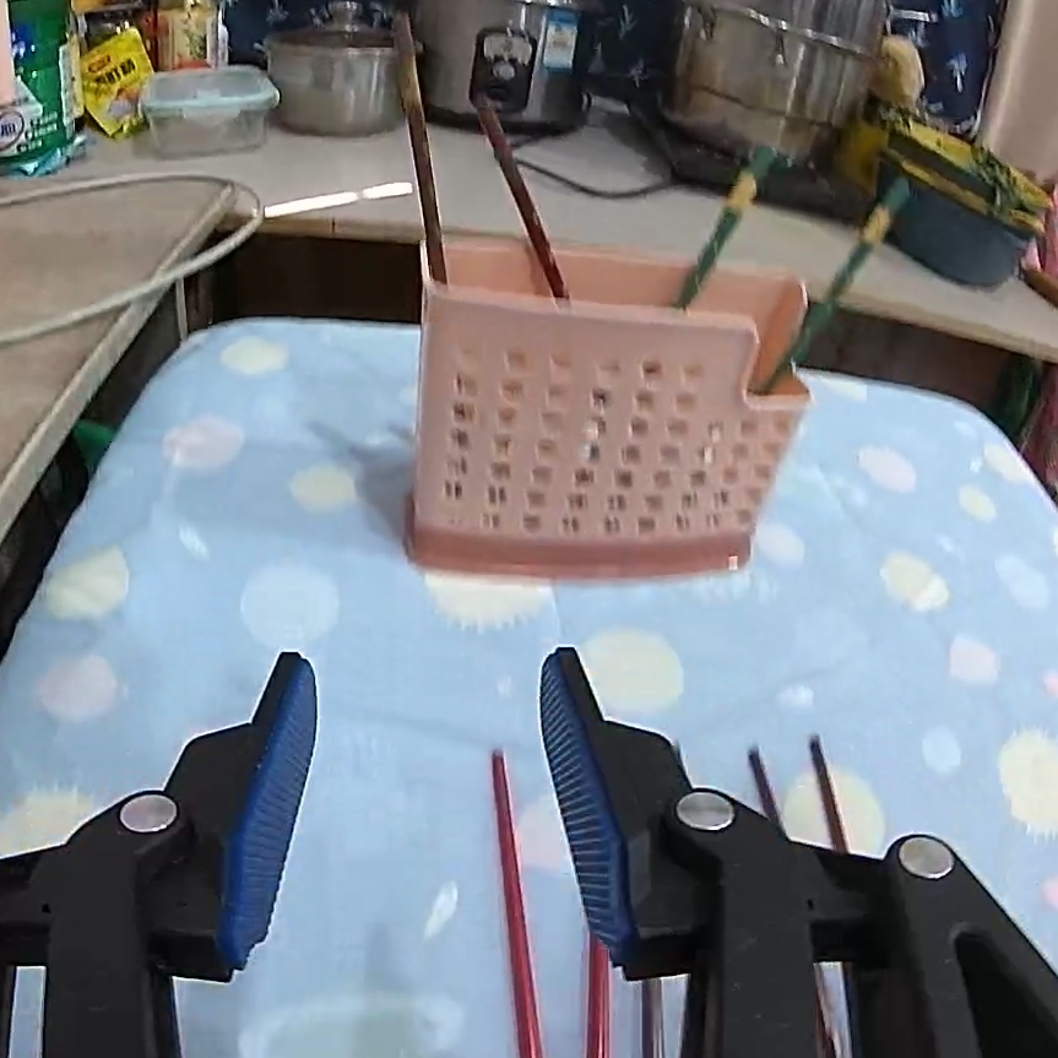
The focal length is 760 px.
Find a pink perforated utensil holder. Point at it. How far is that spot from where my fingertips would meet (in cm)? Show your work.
Where the fingertips would meet: pixel (423, 667), depth ~ 13.1 cm
Pink perforated utensil holder: pixel (590, 437), depth ~ 31.8 cm
Ahead = object depth - fingertip depth = 31.8 - 13.1 = 18.7 cm
Right of the fingertips ~ 7.1 cm
Down from the fingertips ~ -4.9 cm
Distance = sqrt(ahead**2 + right**2 + down**2) = sqrt(18.7**2 + 7.1**2 + (-4.9)**2) = 20.6 cm
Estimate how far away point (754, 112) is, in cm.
72.9
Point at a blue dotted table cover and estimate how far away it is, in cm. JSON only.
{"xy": [916, 608], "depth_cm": 35.7}
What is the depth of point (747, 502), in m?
0.355
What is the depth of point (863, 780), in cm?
27.8
